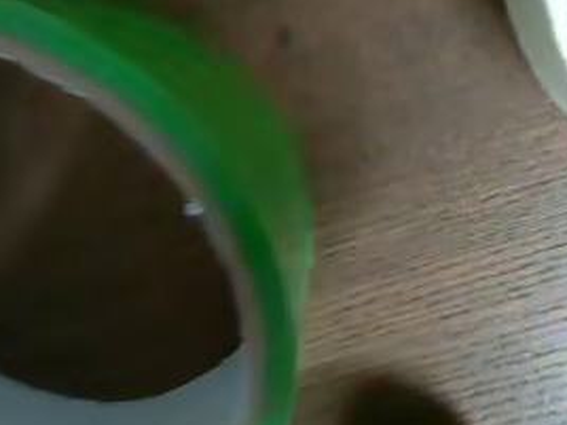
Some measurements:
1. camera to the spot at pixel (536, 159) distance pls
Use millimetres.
127mm
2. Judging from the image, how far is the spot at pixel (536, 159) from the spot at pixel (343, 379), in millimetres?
60mm
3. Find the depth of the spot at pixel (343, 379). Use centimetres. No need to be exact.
14cm
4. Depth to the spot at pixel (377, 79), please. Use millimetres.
126mm
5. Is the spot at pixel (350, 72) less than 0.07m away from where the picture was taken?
no
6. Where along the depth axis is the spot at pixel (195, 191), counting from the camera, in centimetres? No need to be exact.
8cm
